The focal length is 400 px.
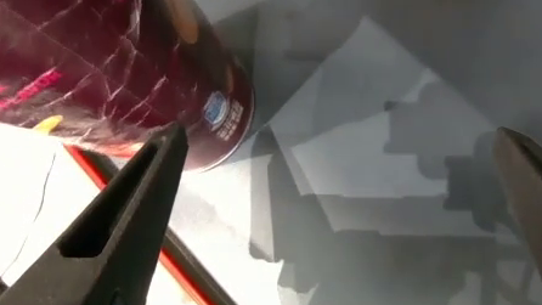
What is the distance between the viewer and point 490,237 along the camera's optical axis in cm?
17.0

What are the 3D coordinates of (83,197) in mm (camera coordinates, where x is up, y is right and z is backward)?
(-23, -97, -218)

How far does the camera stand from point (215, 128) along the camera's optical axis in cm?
16.9

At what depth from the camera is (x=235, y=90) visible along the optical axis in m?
0.177

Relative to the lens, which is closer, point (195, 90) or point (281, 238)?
point (195, 90)

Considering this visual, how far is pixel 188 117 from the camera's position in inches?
5.77

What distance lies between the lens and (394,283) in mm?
174

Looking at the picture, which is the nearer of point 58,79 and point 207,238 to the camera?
point 58,79

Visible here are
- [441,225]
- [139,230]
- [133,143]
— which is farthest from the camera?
[441,225]

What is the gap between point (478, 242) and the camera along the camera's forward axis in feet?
0.560

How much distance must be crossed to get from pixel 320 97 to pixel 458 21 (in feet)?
0.264

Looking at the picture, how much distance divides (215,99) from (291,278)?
0.290 ft

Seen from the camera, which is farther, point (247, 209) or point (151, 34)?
point (247, 209)

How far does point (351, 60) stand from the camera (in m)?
0.197

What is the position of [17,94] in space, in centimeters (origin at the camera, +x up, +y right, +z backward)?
(1.3, -5.5, -9.2)

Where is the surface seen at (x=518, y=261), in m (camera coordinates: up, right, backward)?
(-0.049, 0.110, -0.166)

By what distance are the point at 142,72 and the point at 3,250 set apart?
6.62 inches

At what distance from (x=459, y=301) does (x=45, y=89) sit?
0.565 feet

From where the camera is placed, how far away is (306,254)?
0.602 feet

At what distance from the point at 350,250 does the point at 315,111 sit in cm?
6.9

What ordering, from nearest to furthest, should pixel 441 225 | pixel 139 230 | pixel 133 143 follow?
pixel 139 230 → pixel 133 143 → pixel 441 225

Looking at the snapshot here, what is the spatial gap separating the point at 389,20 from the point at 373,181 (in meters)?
0.084

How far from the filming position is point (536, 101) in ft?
0.581
